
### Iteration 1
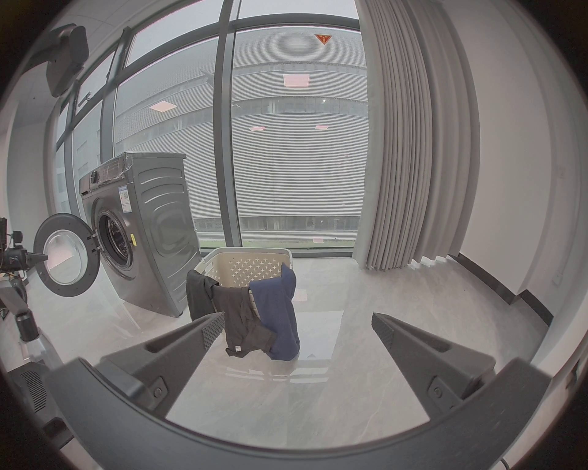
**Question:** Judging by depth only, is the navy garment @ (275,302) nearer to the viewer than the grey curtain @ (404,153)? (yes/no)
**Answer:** yes

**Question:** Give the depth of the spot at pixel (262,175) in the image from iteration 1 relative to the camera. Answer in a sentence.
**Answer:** The spot at pixel (262,175) in the image from iteration 1 has a depth from the camera of 116.2 cm.


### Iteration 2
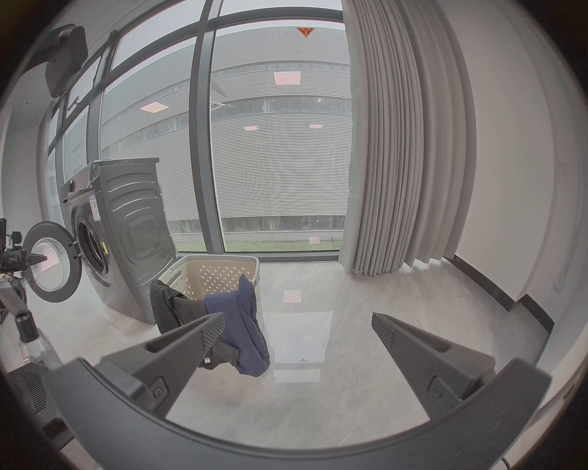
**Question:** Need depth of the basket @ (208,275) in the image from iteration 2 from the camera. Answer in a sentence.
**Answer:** The camera is separated from the basket @ (208,275) in the image from iteration 2 by 68.2 cm.

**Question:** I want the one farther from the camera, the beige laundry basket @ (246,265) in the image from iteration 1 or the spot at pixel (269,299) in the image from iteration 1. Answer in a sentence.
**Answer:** Comparing the spot at pixel (269,299) in the image from iteration 1 and the beige laundry basket @ (246,265) in the image from iteration 1, the more distant object is the beige laundry basket @ (246,265) in the image from iteration 1.

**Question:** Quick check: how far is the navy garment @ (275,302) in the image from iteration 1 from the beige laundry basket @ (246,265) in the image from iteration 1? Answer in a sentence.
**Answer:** The direct distance between the navy garment @ (275,302) in the image from iteration 1 and the beige laundry basket @ (246,265) in the image from iteration 1 works out to 33.6 cm.

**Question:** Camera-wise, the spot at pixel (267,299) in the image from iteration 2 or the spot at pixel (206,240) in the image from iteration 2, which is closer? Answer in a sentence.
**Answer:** From the camera's viewpoint, the closer of the spot at pixel (267,299) in the image from iteration 2 and the spot at pixel (206,240) in the image from iteration 2 is the spot at pixel (267,299) in the image from iteration 2.

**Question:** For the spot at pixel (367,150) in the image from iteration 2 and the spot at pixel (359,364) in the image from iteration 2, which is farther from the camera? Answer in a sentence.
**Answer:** Measured from the camera, the farther of the spot at pixel (367,150) in the image from iteration 2 and the spot at pixel (359,364) in the image from iteration 2 is the spot at pixel (367,150) in the image from iteration 2.

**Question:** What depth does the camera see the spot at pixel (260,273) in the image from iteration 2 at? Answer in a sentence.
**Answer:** The distance from the camera to the spot at pixel (260,273) in the image from iteration 2 is 112.5 cm.

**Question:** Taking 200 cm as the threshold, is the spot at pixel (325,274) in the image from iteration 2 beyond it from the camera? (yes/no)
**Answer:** no

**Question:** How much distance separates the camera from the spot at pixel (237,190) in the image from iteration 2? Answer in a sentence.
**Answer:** The camera's distance to the spot at pixel (237,190) in the image from iteration 2 comes out to 112.9 cm.

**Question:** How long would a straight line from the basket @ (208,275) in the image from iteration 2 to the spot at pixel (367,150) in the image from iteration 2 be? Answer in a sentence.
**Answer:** The estimated distance from the spot at pixel (367,150) in the image from iteration 2 to the basket @ (208,275) in the image from iteration 2 is 103.7 cm.

